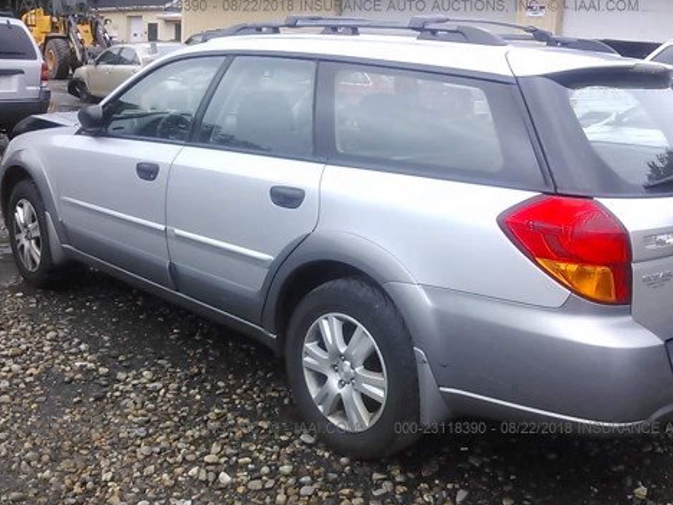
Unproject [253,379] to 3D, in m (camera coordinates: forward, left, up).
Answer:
(3.91, 0.42, -0.64)

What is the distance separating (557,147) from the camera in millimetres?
2591

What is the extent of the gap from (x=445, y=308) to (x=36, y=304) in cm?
314

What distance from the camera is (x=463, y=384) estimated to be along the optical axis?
2.71m

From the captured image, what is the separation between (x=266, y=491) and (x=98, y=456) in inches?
29.5

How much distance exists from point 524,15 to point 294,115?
12918mm

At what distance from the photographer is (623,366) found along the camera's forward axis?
2416 mm

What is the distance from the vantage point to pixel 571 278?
2.46 metres

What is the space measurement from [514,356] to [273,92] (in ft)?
5.64

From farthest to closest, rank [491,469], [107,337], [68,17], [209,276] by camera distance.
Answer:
[68,17] → [107,337] → [209,276] → [491,469]

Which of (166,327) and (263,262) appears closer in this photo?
(263,262)

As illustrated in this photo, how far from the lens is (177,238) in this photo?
12.5ft

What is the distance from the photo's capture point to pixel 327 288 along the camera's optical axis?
3.10 metres

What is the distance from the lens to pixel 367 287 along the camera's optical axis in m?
2.99

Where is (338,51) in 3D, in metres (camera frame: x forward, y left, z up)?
(3.31, -0.01, 0.87)

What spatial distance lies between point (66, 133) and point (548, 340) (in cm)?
339

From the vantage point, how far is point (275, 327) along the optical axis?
11.2 feet

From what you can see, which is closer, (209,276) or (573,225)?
(573,225)

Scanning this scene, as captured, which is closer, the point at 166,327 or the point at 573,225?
the point at 573,225

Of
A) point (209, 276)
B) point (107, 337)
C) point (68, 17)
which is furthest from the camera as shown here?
point (68, 17)

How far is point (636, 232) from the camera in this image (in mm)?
2456

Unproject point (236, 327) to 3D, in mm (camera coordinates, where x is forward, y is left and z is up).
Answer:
(3653, 470, -353)

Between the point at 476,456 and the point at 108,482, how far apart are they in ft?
4.88
